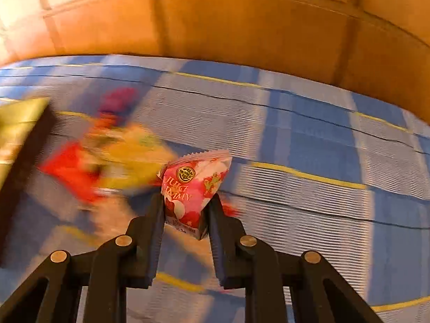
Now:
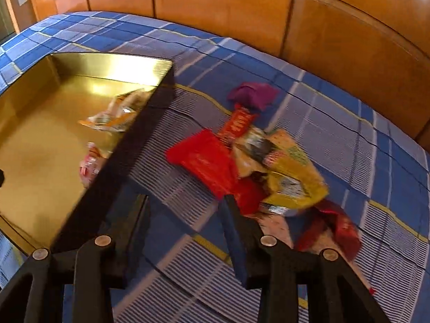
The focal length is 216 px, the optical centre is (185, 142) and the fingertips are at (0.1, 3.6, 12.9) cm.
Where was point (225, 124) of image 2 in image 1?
[89, 133]
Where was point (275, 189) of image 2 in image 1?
[108, 175]
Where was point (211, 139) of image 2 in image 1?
[74, 148]
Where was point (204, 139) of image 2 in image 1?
[69, 150]
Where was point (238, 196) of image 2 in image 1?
[89, 188]
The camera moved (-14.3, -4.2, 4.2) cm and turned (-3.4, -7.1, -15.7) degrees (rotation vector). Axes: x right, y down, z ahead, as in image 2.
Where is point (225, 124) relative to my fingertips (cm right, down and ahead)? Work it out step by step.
Same point in image 1: (89, 133)
Lens distortion: too large to triangulate
Depth by eye ≈ 25.6 cm
Right of the camera ≈ 4.9 cm
Down from the camera ≈ -2.2 cm
From the fingertips = (right, down, depth) - fingertips = (4.9, -2.2, 25.6) - (0.1, 3.6, 12.9) = (4.8, -5.8, 12.7) cm
Between the fingers? no
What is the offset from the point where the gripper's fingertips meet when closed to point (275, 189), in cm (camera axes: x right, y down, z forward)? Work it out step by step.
Same point in image 1: (108, 175)
Lens distortion: too large to triangulate
Depth by eye ≈ 17.9 cm
Right of the camera ≈ 8.1 cm
Down from the camera ≈ 4.2 cm
From the fingertips = (right, down, depth) - fingertips = (8.1, 4.2, 17.9) - (0.1, 3.6, 12.9) = (8.0, 0.6, 5.0) cm
Between the fingers? no
